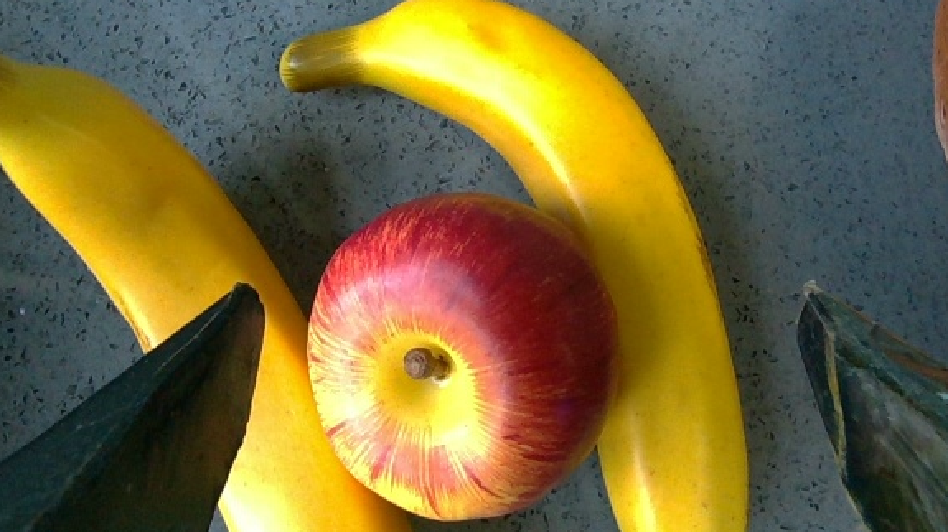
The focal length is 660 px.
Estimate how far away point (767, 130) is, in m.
0.231
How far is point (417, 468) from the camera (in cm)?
13.3
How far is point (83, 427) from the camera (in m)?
0.069
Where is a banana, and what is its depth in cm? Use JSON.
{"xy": [155, 228], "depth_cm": 16.3}
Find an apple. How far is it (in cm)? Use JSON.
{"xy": [462, 350], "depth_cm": 13.0}
